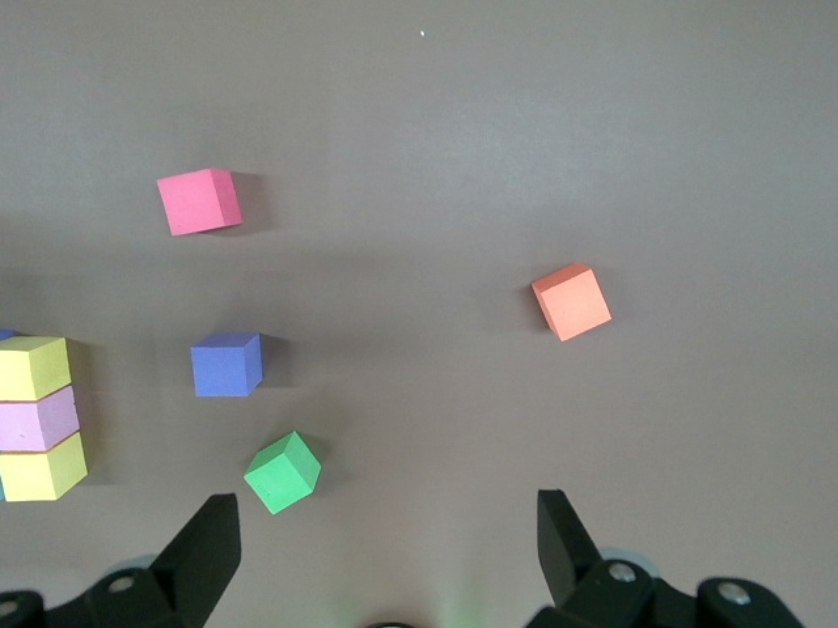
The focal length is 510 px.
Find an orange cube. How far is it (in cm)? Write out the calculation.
Location: (571, 301)
Edges: (543, 313), (599, 289)
Size in the image = √((599 - 543)² + (313 - 289)²) = 61 px
Real size ≈ 6.4 cm
Distance = focal length × real size / size in the image = 510 × 6.4 / 61 = 53.5 cm
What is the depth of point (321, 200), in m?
0.584
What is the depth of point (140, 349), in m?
0.624
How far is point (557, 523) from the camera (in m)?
0.128
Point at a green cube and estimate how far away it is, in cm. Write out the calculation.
Location: (283, 474)
Edges: (255, 494), (312, 452)
Size in the image = √((312 - 255)² + (494 - 452)²) = 71 px
Real size ≈ 8.3 cm
Distance = focal length × real size / size in the image = 510 × 8.3 / 71 = 59.6 cm
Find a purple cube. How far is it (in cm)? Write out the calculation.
Location: (227, 364)
Edges: (191, 365), (262, 365)
Size in the image = 262 - 191 = 71 px
Real size ≈ 7.8 cm
Distance = focal length × real size / size in the image = 510 × 7.8 / 71 = 56.0 cm
